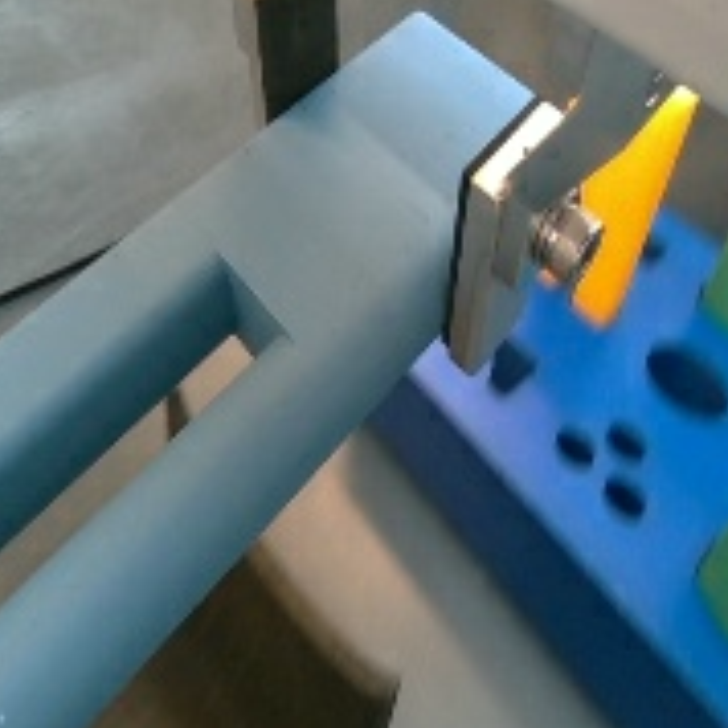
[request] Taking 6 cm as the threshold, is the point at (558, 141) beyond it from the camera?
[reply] Yes
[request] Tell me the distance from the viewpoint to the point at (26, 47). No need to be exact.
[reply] 38 cm
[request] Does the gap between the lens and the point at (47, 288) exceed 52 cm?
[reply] No
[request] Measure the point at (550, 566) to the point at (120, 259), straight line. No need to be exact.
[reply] 21 cm
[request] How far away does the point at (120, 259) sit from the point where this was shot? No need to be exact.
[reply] 13 cm
